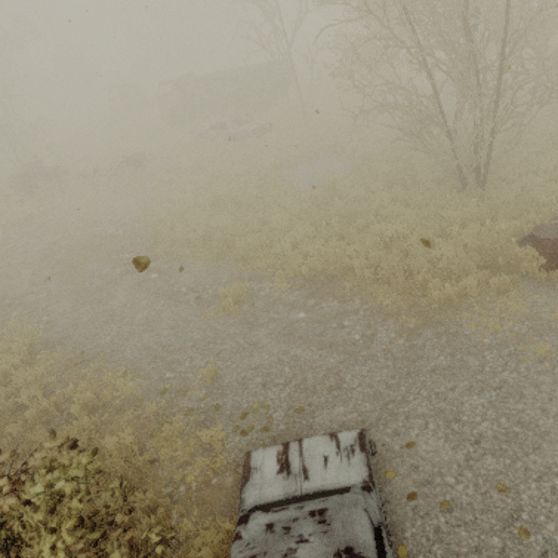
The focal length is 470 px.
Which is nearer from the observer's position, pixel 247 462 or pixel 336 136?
pixel 247 462

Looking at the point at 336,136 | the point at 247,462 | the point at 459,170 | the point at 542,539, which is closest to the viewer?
the point at 542,539

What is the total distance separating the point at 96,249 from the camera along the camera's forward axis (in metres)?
15.6

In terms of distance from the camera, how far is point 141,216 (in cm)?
1716

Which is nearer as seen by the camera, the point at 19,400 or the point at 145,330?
the point at 19,400

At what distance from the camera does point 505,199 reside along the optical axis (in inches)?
425

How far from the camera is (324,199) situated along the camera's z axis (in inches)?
527

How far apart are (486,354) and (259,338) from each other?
4.23 m

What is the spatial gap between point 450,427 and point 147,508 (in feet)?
14.0

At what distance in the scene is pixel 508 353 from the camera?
291 inches

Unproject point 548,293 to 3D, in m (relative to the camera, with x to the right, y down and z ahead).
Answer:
(4.80, 0.25, 8.23)

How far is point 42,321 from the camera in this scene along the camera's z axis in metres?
12.4

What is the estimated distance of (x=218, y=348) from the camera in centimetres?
972

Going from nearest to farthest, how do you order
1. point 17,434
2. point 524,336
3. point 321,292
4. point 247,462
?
point 247,462 < point 524,336 < point 17,434 < point 321,292

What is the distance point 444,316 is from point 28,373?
800 centimetres

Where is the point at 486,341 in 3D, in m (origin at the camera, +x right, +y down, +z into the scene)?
(3.40, 0.99, 7.73)

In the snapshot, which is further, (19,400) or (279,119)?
(279,119)

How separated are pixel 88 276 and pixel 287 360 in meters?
7.80

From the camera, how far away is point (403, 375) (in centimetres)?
775

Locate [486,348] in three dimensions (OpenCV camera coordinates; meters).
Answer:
(3.34, 1.09, 7.60)

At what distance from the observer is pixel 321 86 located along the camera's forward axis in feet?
93.2

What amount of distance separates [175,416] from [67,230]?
11.9m

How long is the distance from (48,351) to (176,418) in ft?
14.1
